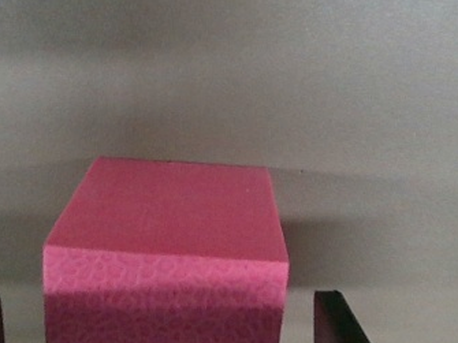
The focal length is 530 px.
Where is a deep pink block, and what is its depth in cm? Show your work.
Position in the image: (166, 260)
Opposite edges: (45, 296), (285, 296)
Span in the image = 285 - 45 = 240 px
Actual span ≈ 5.8 cm
Distance = focal length · actual span / span in the image = 530 · 5.8 / 240 = 12.8 cm
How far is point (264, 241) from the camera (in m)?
0.134
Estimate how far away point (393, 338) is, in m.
0.193
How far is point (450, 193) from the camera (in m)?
0.178
